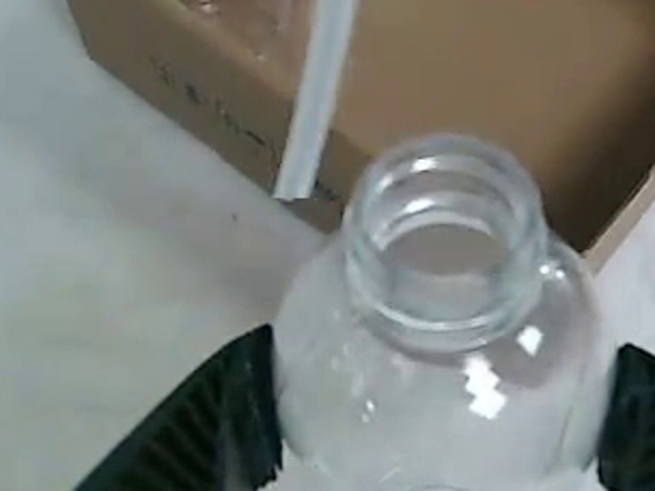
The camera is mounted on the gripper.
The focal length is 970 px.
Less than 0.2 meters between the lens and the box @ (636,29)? nope
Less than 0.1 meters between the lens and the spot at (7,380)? nope
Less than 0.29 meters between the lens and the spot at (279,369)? yep
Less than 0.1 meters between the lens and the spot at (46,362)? nope
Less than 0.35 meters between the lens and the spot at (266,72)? yep
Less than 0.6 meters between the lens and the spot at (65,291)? yep
